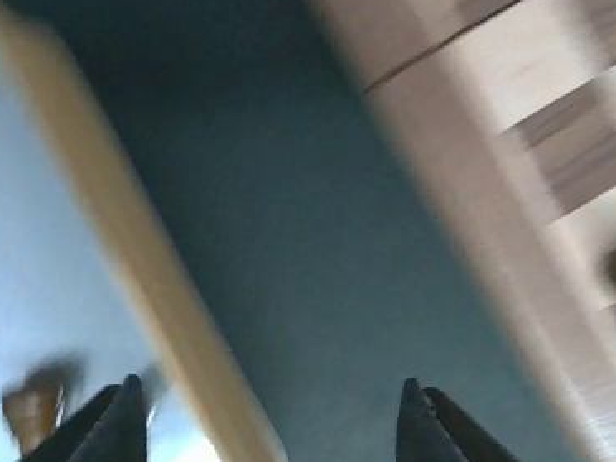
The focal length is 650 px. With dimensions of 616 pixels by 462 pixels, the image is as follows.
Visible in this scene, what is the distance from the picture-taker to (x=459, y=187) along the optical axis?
0.184 meters

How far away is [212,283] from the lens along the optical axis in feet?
0.682

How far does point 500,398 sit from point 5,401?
15.5cm

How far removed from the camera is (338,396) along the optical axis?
0.702ft

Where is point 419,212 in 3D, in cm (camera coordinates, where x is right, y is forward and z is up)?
(3.5, 20.9, 0.6)

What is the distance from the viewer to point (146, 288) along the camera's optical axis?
6.19 inches

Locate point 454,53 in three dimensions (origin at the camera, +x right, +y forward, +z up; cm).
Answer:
(4.0, 17.9, 4.9)

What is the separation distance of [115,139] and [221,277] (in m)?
0.055

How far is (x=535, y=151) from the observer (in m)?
0.184

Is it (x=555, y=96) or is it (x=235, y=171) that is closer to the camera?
(x=555, y=96)

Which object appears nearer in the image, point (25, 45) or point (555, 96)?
point (25, 45)

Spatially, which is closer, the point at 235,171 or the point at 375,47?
the point at 375,47

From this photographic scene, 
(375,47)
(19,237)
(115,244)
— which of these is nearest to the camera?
(115,244)

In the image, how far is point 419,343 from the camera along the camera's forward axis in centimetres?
21.4

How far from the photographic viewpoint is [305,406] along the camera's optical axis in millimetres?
214

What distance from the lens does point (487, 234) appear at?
0.610 ft

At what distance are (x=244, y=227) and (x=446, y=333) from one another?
2.89 inches

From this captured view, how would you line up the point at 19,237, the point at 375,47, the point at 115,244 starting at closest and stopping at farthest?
the point at 115,244 → the point at 375,47 → the point at 19,237

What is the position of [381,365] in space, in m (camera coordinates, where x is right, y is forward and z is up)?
(0.023, 0.214, -0.043)

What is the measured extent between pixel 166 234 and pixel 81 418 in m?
0.130

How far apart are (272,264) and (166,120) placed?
0.057 meters

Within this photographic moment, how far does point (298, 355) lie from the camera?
212mm

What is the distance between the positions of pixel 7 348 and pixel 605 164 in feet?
0.619
